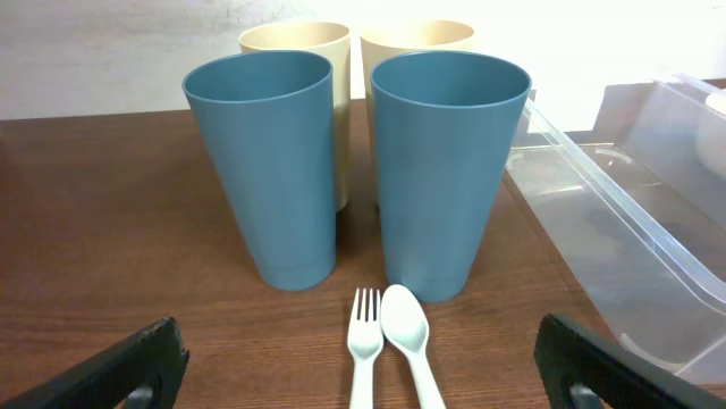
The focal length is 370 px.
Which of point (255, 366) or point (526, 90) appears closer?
point (526, 90)

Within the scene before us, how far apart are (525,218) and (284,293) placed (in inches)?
9.44

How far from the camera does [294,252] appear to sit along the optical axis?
0.276 meters

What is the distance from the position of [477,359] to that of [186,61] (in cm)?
55.9

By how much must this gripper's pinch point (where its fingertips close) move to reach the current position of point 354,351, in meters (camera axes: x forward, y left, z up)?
(0.157, 0.006, -0.066)

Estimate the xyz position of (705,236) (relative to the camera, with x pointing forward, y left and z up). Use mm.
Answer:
(334, -312, -29)

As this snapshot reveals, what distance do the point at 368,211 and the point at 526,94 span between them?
219 mm

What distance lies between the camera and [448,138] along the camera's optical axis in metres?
0.187

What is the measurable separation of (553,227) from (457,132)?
0.195m

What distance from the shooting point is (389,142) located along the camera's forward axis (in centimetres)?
21.1

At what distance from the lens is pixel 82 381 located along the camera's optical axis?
6.3 centimetres

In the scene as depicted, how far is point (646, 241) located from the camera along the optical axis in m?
0.201

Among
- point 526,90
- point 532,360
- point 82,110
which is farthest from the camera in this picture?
point 82,110

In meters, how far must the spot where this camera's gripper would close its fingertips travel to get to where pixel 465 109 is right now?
0.123

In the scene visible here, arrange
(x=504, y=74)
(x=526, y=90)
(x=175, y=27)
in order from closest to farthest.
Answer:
(x=526, y=90)
(x=504, y=74)
(x=175, y=27)

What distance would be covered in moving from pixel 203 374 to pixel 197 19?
479 millimetres

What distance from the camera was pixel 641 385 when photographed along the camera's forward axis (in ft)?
0.201

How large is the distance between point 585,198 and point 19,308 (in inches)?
17.46

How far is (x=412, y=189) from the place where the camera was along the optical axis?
219mm

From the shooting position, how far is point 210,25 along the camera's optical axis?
0.523 m

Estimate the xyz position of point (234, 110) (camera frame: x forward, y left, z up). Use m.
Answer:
(0.193, 0.068, 0.050)

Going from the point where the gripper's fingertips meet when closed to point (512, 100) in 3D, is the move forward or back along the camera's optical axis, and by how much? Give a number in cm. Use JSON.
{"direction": "forward", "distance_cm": 8.2}

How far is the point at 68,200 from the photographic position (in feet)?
1.353

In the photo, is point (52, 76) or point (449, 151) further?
point (52, 76)

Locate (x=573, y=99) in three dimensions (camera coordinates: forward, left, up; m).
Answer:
(0.406, -0.232, 0.118)

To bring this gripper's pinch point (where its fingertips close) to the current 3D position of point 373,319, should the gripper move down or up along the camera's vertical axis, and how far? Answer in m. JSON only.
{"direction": "down", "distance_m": 0.052}

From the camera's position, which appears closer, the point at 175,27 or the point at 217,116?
the point at 217,116
